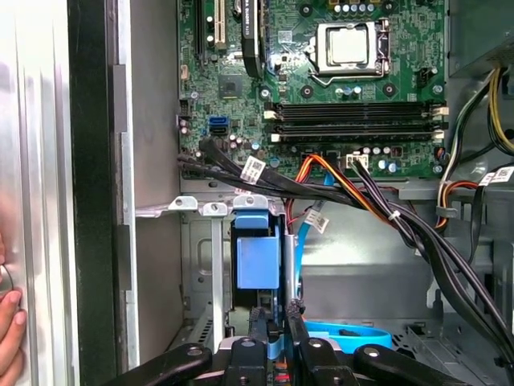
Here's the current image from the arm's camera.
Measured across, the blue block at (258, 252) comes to 2.1 cm.
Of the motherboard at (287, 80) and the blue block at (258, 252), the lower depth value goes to the blue block.
